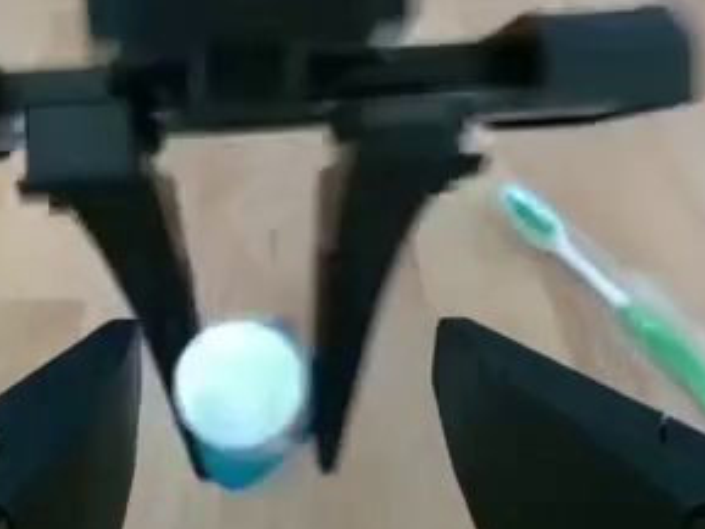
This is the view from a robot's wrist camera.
From where this photo was taken, how far away is pixel (381, 271)? Answer: around 6.6 in
Depth to pixel (462, 393), please. Answer: around 4.0 in
How far is pixel (174, 303) from where the picture was taken? Answer: around 6.4 in
How far does the camera sit from pixel (684, 281)? Answer: around 13.2 in
Pixel (320, 279) vs pixel (362, 393), which is nearer the lens? Answer: pixel (320, 279)
